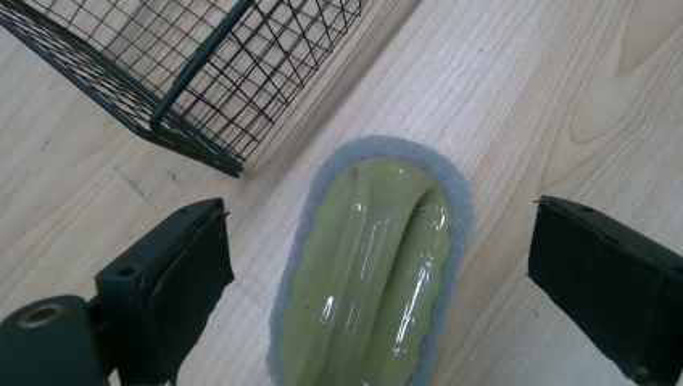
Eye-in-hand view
### Depth of the point at (116, 74) from the viewer?
22 cm.

### Compute the depth of the point at (279, 280) in camera coordinates.
19 cm.

### Please tell me the depth of the point at (540, 45) as seen from the camera.
19 cm.

### Find the real distance, not the image one, between the point at (300, 190) and the point at (116, 74).
14 cm.

### Next, the distance between the point at (87, 158) and the point at (279, 280).
15 cm.

### Give me the depth of the point at (300, 190).
20 cm.

